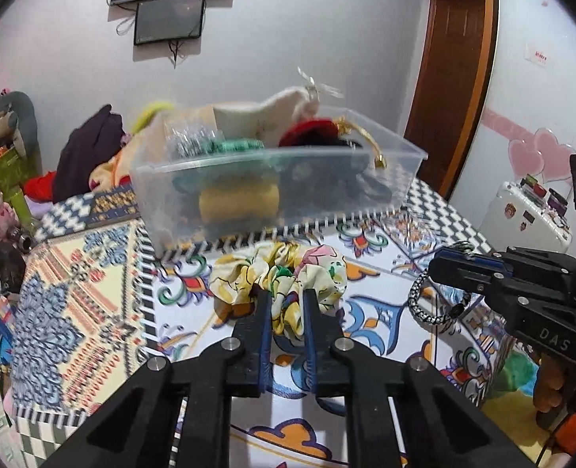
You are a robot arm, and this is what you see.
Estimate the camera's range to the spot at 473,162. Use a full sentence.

In this image, the depth of the spot at 473,162 is roughly 102.1 cm.

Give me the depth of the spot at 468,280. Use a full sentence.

The estimated depth of the spot at 468,280 from the camera is 11.2 cm.

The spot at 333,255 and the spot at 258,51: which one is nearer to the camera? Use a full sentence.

Between the spot at 333,255 and the spot at 258,51, the lens is nearest to the spot at 333,255.

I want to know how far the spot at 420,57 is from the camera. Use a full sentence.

From where the picture was taken, the spot at 420,57 is about 156.5 cm away.

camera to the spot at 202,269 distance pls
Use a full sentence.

From where the picture was taken, the spot at 202,269 is about 16.9 cm away.

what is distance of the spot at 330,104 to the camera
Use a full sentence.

Measured from the camera, the spot at 330,104 is 167.1 cm away.

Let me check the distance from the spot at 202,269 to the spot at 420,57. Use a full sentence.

A string stretched from the spot at 202,269 to the spot at 420,57 would measure 253.5 cm.

